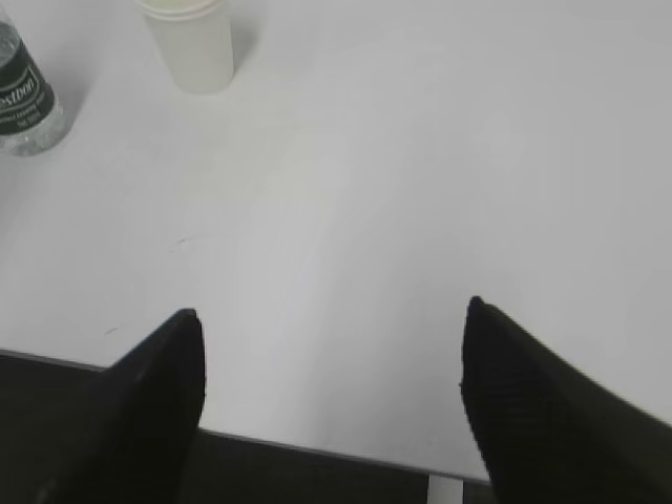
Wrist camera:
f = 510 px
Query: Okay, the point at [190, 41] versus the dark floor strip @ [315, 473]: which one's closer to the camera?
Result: The closer one is the dark floor strip @ [315, 473].
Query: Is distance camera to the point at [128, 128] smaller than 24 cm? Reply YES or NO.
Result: NO
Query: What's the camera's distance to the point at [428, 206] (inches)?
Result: I'd estimate 15 in.
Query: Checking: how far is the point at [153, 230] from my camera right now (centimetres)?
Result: The camera is 37 cm from the point at [153, 230].
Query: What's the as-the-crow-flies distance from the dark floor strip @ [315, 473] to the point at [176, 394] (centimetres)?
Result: I'd say 24 cm.
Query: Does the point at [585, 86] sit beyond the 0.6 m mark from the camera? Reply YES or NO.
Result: NO
